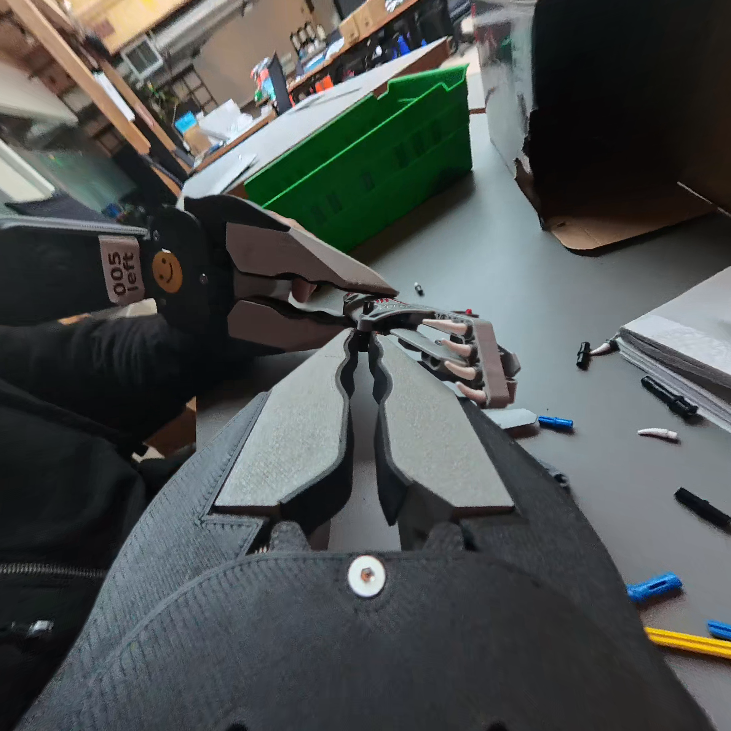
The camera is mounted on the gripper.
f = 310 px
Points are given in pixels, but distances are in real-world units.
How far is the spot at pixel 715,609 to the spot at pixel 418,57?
Roughly 96.7 centimetres
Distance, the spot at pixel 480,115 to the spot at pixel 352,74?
Roughly 418.3 centimetres
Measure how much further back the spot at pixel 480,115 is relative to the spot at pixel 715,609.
Roughly 39.6 centimetres
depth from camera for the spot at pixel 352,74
Roughly 349.2 centimetres
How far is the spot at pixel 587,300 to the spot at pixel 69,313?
Roughly 29.9 centimetres
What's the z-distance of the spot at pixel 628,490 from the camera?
Roughly 13.8 centimetres
